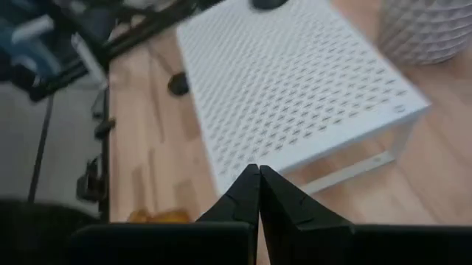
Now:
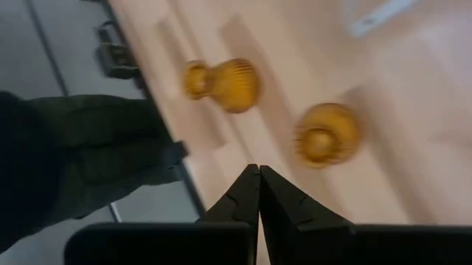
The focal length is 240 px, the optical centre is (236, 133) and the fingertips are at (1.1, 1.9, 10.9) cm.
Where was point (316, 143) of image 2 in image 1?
out of view
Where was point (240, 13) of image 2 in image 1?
[192, 178]
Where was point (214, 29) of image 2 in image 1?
[172, 183]
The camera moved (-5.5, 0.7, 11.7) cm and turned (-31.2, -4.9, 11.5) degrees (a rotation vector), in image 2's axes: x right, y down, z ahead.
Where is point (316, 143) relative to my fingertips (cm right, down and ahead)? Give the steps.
Match in image 1: out of view, so can't triangulate
Depth by eye ≈ 22.0 cm
Right of the camera = (x - centre x) * depth / focal length = (316 - 236) * 22.0 / 240 = 7.3 cm
Down from the camera = (y - centre y) * depth / focal length = (143 - 133) * 22.0 / 240 = 0.9 cm
From the fingertips = (right, down, depth) - fingertips = (7.3, 0.9, 22.0) - (1.1, 1.9, 10.9) = (6.2, -1.0, 11.1) cm
Would closing now pinch that exact spot? no
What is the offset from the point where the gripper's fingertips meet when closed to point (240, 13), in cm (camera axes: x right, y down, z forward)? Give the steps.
Match in image 1: (192, 178)
Lens distortion: small
Corrected for the turn = (192, 178) rotated by (31.2, 4.9, -11.5) degrees = (208, 50)
Parallax in y = 50 - 13 = 37 px
Pixels from centre = 50 - 133 = -83 px
Depth = (focal length * move down - pixels from centre * move ahead) / parallax = (240 * 0.7 - (-83) * 11.7) / 37 = (168 - (-971.1)) / 37 = 1139.1 / 37 = 30.8 cm
Right of the camera = (x - centre x) * depth / focal length = (240 - 236) * 30.8 / 240 = 0.5 cm
Down from the camera = (y - centre y) * depth / focal length = (13 - 133) * 30.8 / 240 = -15.4 cm
From the fingertips = (right, down, depth) - fingertips = (0.5, -15.4, 30.8) - (1.1, 1.9, 10.9) = (-0.6, -17.3, 19.9) cm
Would closing now pinch that exact spot? no
